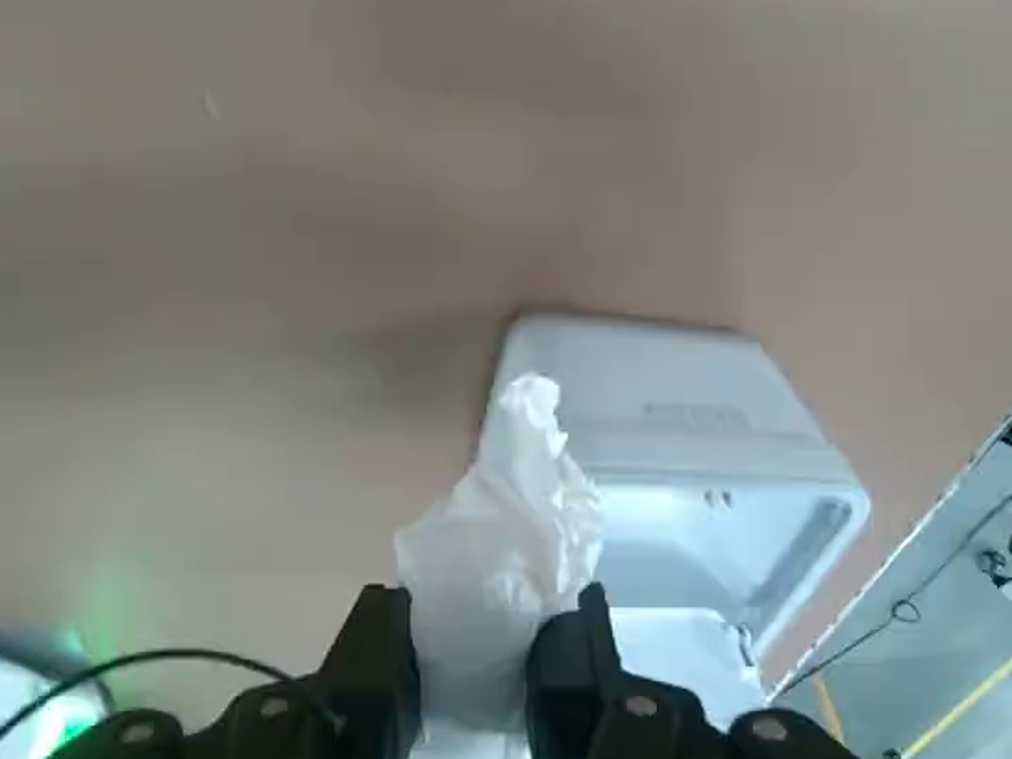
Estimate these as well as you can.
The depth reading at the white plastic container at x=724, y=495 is 278 millimeters.
